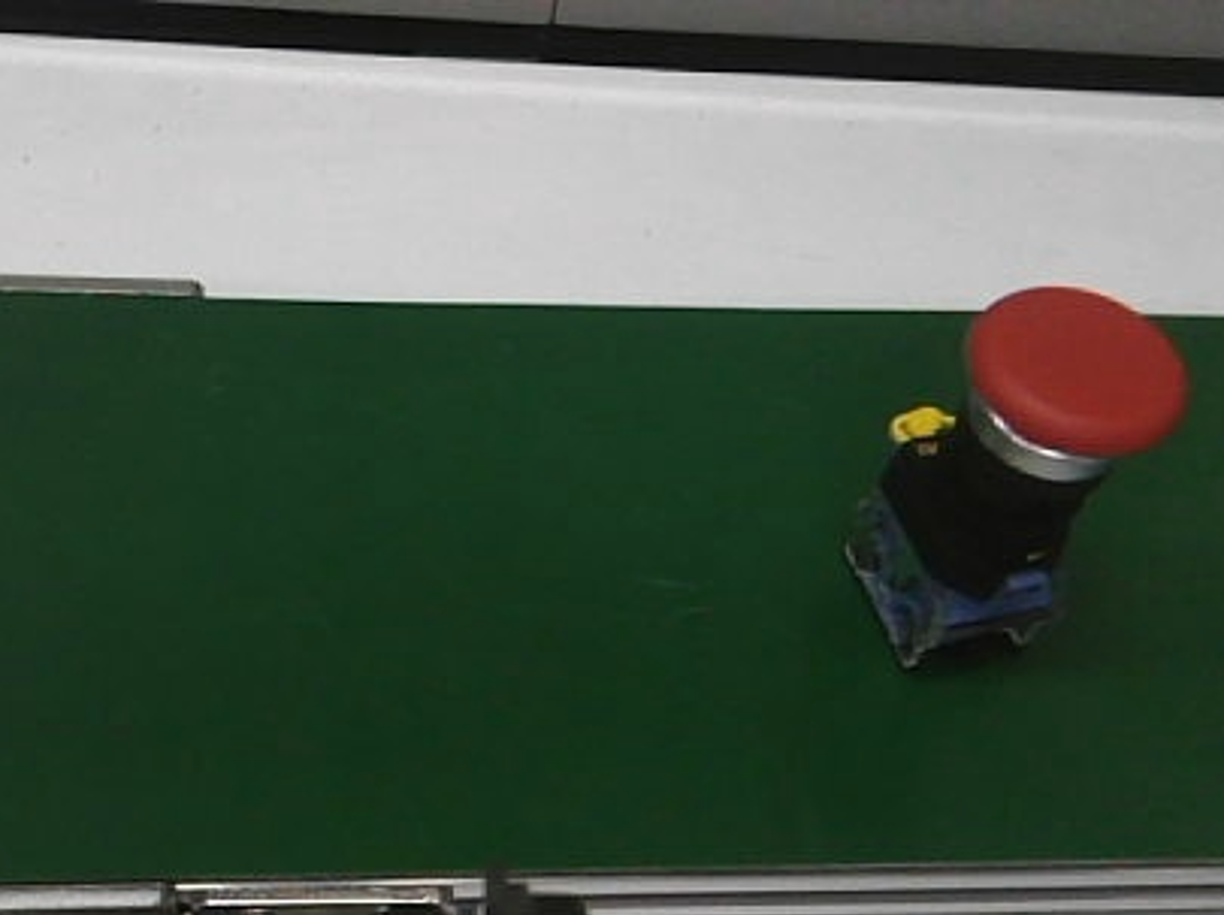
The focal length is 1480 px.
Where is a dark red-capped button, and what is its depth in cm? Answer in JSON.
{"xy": [1071, 369], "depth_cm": 26.3}
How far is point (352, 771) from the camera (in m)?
0.293
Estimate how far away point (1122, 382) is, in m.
0.262
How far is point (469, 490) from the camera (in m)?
0.332
